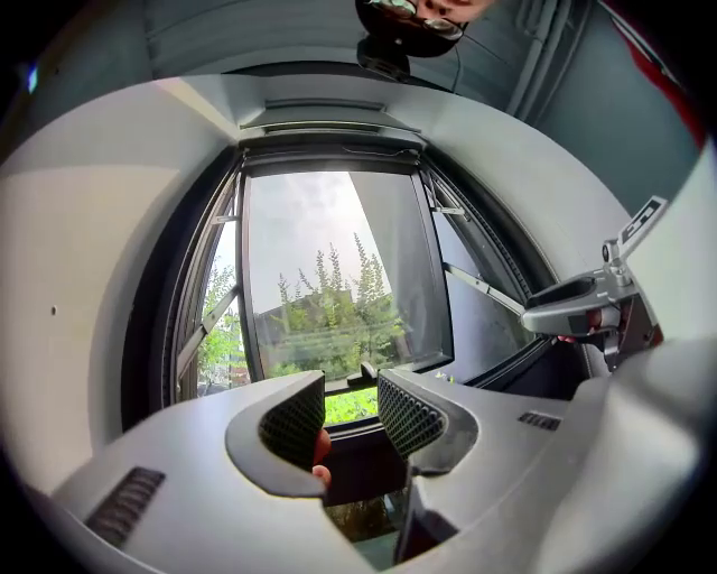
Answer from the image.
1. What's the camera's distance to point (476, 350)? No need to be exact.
Roughly 54cm.
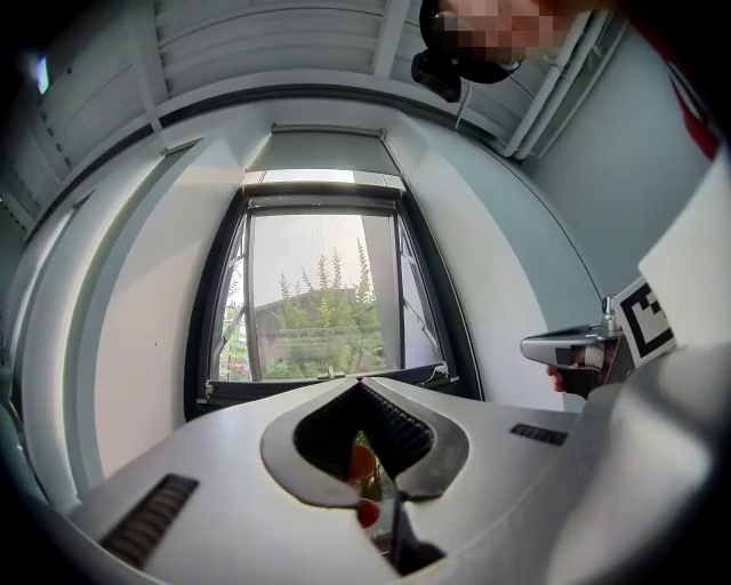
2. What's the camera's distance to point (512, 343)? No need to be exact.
Roughly 31cm.
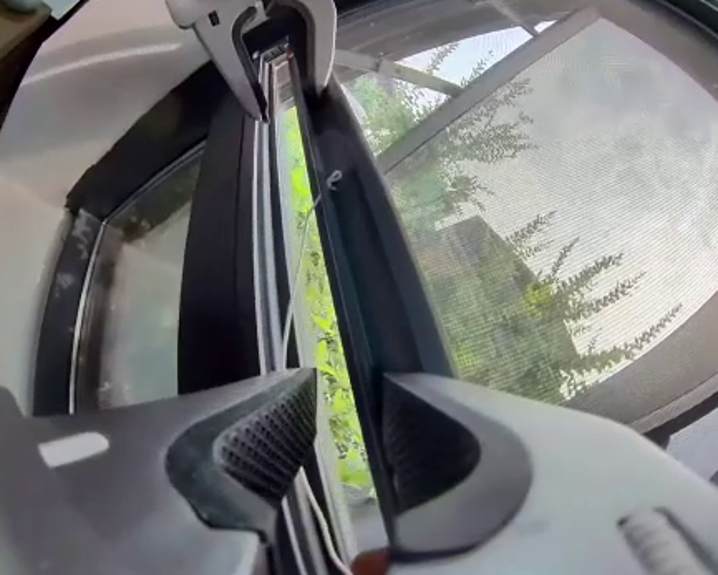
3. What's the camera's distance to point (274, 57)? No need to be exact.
Roughly 27cm.
